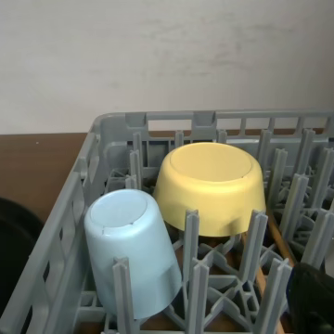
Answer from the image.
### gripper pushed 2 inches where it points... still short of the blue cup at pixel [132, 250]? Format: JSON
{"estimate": true}

